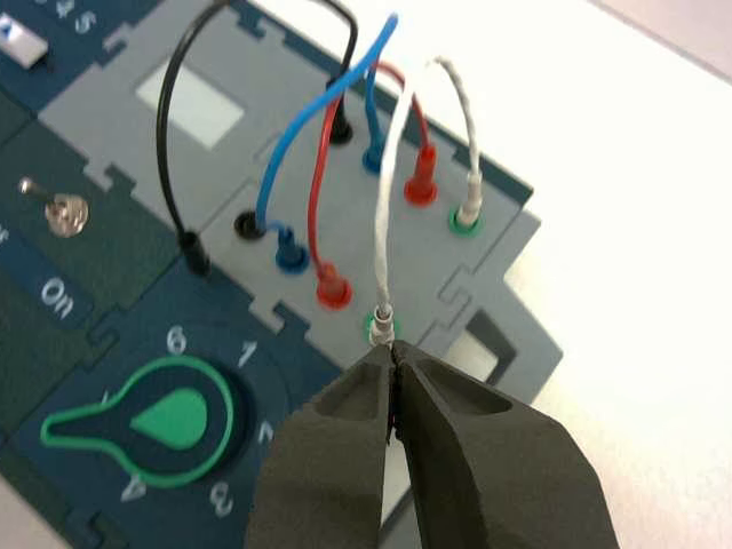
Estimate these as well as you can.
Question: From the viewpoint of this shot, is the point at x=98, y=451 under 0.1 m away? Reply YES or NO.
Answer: NO

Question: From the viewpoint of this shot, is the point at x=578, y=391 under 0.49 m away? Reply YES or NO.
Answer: YES

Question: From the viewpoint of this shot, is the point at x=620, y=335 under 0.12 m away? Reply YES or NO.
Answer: NO

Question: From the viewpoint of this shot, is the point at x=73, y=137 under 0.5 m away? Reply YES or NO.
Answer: YES

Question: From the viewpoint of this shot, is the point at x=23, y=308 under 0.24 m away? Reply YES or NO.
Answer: YES

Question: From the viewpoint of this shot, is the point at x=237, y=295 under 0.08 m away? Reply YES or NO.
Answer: NO

